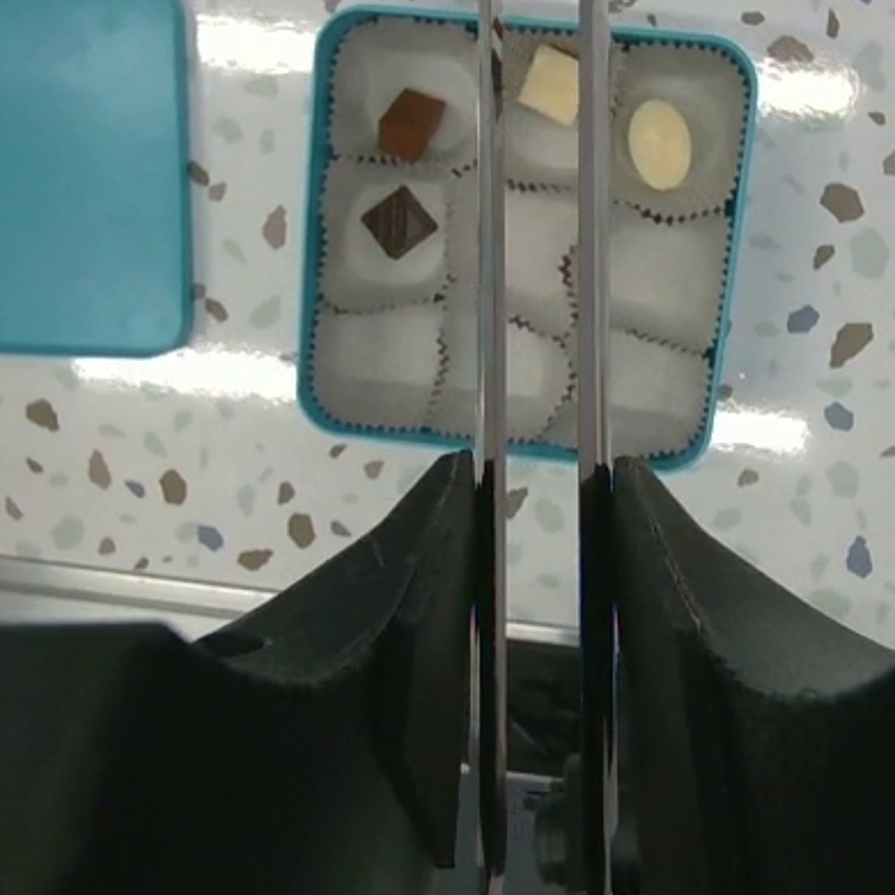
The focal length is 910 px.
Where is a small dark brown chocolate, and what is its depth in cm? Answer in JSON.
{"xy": [400, 223], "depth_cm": 42.3}
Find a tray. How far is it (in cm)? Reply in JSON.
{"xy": [1, 109], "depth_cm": 43.7}
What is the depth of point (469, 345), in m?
0.424
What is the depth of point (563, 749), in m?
0.462
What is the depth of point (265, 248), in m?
0.443
